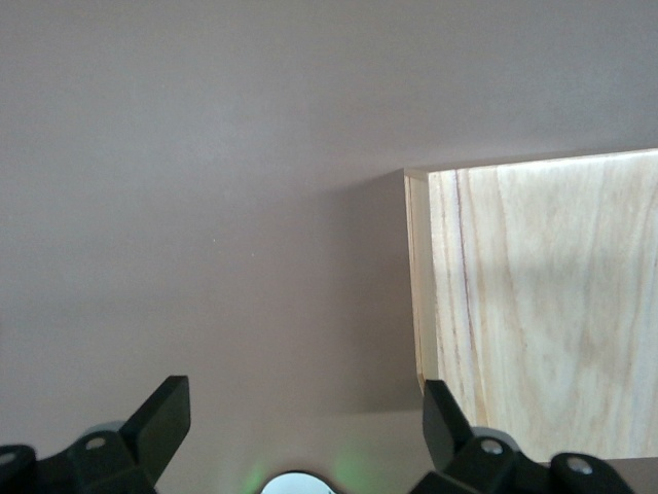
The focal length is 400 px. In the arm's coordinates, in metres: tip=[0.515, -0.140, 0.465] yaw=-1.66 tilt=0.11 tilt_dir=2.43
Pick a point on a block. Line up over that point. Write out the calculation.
Block: at (533, 254)
Going straight down, the gripper lands at: (345, 237)
Gap right in the image: about 0.198 m
Gap up in the image: about 0.012 m, ignoring height (the point only appears below the landing spot because of the viewpoint)
Image right, in the arm's axes = (cos(yaw), sin(yaw)) = (cos(-1.66), sin(-1.66)) = (-0.089, -0.996)
Image up, in the arm's axes = (-sin(yaw), cos(yaw)) = (0.996, -0.089)
Move = gap right * image right + gap up * image up = 0.198 * (-0.089, -0.996) + 0.012 * (0.996, -0.089) = (-0.006, -0.198) m
Target = tip + move = (0.515, -0.140) + (-0.006, -0.198) = (0.509, -0.338) m
Length of the move = sqrt((-0.006)^2 + (-0.198)^2) = 0.198 m
Lined up before moving (within 0.02 m)? 0.198 >= 0.02, so no
